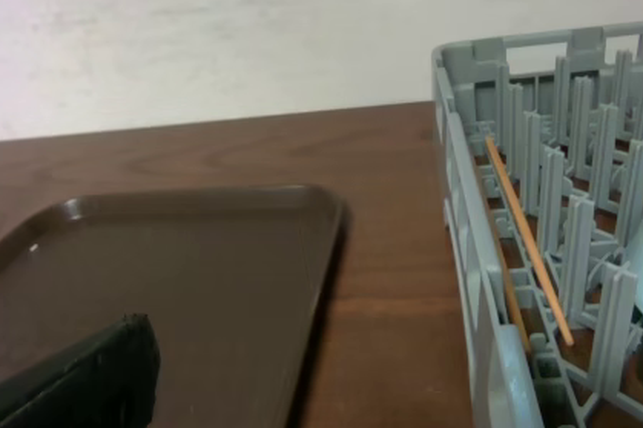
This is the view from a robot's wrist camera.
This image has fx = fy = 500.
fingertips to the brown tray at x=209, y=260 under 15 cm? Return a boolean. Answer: false
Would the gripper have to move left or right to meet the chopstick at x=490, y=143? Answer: right
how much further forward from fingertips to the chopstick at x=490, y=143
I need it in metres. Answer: about 0.370 m
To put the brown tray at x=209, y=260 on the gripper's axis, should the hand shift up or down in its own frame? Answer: down
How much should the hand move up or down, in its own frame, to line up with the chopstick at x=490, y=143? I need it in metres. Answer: 0.098 m down
